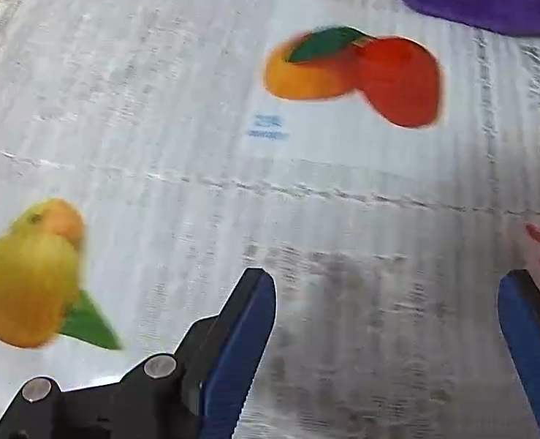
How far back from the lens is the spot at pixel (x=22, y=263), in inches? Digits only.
6.7
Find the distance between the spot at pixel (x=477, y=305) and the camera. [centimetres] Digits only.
15.2
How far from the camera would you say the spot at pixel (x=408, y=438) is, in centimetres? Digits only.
13.7
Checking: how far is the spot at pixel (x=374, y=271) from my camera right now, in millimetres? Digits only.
160
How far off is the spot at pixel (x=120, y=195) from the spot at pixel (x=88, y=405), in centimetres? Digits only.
10.9
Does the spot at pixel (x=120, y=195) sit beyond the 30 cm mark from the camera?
No.
